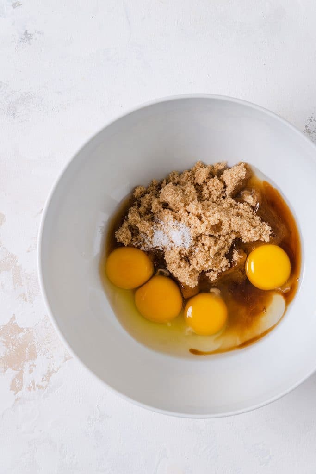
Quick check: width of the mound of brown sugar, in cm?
It measures about 11 cm.
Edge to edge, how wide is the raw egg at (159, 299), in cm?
Best guess: 4 cm.
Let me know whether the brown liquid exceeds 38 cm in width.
No
